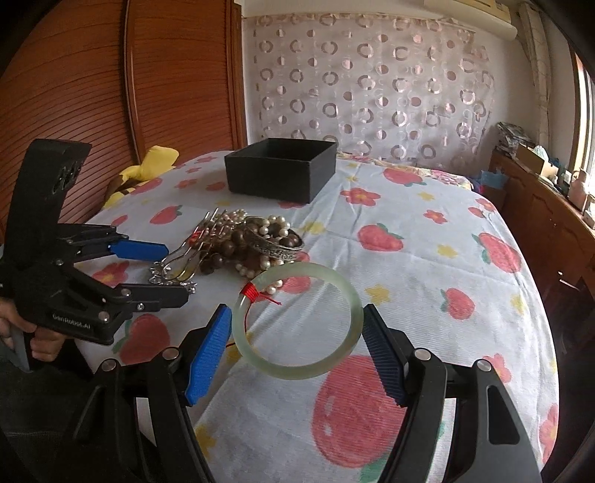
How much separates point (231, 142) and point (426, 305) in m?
1.46

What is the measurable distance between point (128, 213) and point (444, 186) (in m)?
0.56

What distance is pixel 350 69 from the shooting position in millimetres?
1508

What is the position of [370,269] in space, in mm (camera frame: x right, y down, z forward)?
(65, 17, 193)

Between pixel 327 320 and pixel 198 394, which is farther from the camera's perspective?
pixel 327 320

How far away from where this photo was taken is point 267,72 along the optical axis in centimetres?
174.3

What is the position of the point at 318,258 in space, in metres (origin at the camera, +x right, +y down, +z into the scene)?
(0.019, 0.007, 0.206)

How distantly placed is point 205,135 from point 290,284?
122.4 centimetres

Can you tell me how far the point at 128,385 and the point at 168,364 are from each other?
18 millimetres

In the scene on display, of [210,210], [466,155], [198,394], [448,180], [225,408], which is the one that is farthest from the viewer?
[466,155]

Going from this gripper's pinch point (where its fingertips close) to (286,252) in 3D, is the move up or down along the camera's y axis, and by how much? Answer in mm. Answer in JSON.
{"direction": "up", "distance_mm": 35}

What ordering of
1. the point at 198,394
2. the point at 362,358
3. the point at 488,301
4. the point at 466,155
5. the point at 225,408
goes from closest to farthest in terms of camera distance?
the point at 198,394
the point at 225,408
the point at 362,358
the point at 488,301
the point at 466,155

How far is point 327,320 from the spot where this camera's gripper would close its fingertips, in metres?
0.04

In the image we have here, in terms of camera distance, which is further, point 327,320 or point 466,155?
point 466,155

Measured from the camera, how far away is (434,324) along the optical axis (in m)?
0.14

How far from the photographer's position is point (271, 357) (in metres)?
0.13

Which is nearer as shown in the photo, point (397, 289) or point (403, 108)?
point (397, 289)

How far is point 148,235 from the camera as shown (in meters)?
0.25

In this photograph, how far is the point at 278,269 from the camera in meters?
0.14

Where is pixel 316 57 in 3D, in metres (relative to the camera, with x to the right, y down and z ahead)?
(0.183, -1.752, 1.521)

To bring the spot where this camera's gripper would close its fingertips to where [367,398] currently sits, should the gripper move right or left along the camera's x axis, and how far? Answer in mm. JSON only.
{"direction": "right", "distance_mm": 40}

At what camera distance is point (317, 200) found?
0.964ft

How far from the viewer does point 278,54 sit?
1592 millimetres

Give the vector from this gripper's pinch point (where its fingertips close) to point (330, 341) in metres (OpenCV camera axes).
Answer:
(0.021, 0.023, 0.012)

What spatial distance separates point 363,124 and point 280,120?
2.716 feet

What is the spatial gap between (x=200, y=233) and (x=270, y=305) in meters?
0.13

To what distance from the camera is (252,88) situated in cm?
190.3
